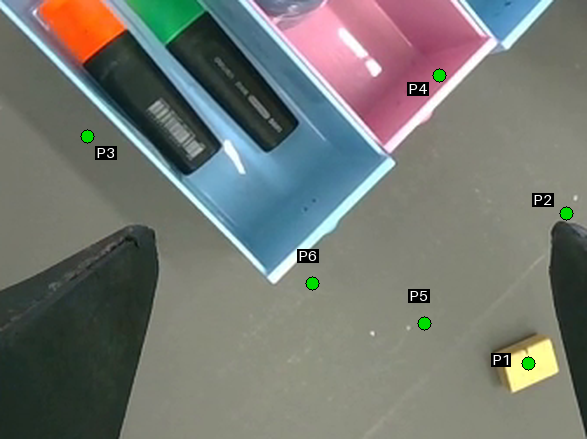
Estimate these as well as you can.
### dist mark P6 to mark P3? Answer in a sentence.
The distance of mark P6 from mark P3 is about 13.8 cm.

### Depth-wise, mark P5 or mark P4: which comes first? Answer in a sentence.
Between mark P5 and mark P4, the one more in the foreground is mark P4.

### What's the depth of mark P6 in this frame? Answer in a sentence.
Mark P6 has a depth from the camera of 37.2 cm.

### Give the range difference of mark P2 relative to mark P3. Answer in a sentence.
Relative to the camera, mark P2 is deeper than mark P3 by 6.1 cm.

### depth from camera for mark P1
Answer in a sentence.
Judging by eye, mark P1 is 39.2 cm from the camera.

